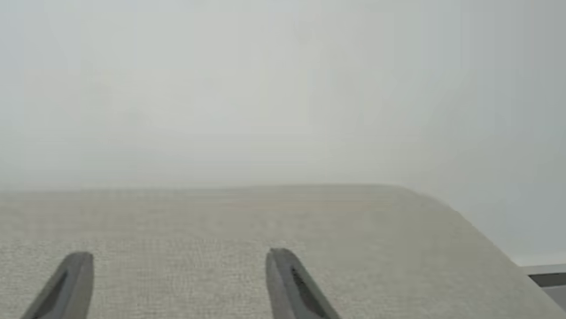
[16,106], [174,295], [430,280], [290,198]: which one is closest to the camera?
[174,295]

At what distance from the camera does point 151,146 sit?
1.830 feet

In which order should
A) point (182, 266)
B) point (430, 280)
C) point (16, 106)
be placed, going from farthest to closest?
1. point (16, 106)
2. point (430, 280)
3. point (182, 266)

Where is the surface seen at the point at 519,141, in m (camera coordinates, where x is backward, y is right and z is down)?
(-0.735, 0.347, -0.021)

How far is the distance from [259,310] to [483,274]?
0.667 ft

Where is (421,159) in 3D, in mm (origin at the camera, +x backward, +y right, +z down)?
(-695, 198, 5)

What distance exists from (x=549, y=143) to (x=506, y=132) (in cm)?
9.0

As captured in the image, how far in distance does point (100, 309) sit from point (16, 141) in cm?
35.7

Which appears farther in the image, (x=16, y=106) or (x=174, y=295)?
(x=16, y=106)

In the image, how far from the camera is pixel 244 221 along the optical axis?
36.9 centimetres

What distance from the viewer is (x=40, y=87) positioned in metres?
0.486

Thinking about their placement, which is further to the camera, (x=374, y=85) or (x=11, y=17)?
(x=374, y=85)

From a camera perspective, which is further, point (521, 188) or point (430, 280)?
point (521, 188)

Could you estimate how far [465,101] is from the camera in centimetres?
67.2

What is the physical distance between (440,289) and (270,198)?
16.4cm

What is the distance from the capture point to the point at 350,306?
0.294 m

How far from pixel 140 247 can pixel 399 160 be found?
468 millimetres

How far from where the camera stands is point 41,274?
0.260m

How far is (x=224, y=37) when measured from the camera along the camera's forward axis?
1.750 ft

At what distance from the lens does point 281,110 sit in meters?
0.593

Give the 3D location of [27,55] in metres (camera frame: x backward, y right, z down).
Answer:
(-0.469, -0.283, -0.120)

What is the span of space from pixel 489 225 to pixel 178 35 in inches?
23.76

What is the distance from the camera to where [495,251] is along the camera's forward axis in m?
0.427
